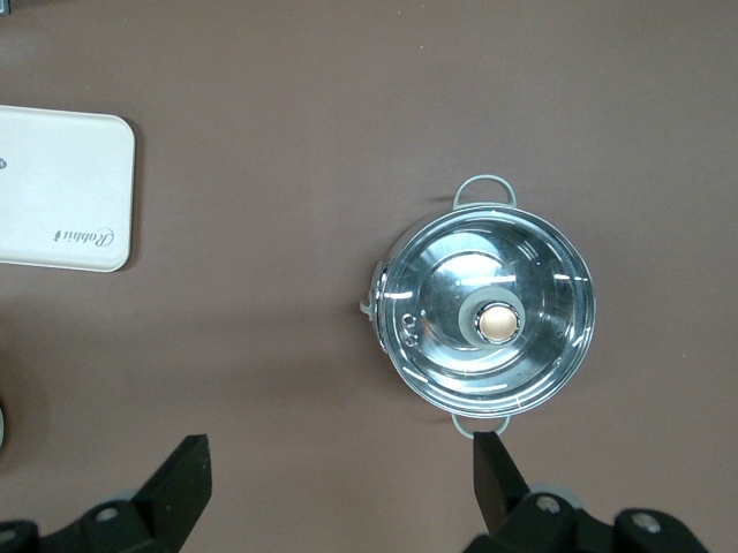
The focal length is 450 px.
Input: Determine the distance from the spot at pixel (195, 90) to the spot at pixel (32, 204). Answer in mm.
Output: 287 mm
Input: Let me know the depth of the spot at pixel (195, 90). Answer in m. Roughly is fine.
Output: 0.62 m
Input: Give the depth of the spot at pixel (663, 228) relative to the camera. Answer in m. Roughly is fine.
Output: 0.61 m
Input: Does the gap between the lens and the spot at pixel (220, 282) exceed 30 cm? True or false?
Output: true
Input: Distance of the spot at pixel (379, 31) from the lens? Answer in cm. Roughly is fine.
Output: 60 cm
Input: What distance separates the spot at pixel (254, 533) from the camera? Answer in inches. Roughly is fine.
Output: 26 in
